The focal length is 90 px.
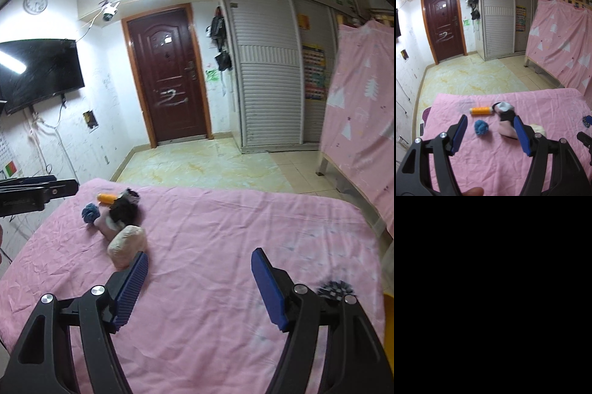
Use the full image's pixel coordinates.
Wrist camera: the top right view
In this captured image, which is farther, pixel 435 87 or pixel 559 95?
pixel 435 87

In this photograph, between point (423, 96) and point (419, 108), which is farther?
point (423, 96)

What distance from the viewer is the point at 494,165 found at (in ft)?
0.504

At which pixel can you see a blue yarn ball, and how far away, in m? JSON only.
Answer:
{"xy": [481, 127], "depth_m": 0.180}

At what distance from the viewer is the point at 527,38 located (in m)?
1.968

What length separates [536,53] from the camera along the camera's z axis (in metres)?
1.377

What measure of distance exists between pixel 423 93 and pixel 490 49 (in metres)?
1.625

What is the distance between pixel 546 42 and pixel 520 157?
61.83 inches

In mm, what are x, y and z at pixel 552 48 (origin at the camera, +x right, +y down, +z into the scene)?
(899, -747, 1065)

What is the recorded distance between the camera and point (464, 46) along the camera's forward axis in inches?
79.72

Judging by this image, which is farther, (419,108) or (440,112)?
(419,108)

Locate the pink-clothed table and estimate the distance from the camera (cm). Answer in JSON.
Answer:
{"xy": [496, 163], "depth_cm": 15.7}

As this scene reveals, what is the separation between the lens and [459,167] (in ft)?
0.476

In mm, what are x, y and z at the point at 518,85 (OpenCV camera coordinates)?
(393, -188, 1428)

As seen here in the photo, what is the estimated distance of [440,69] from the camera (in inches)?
72.19

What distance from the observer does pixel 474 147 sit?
179mm

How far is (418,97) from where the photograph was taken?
122.8 cm

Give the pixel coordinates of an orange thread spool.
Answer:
[480,111]

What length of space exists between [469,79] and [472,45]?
1.220m

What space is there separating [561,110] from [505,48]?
6.782ft

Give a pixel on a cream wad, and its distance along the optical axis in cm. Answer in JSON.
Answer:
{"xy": [538, 129], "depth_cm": 16.5}
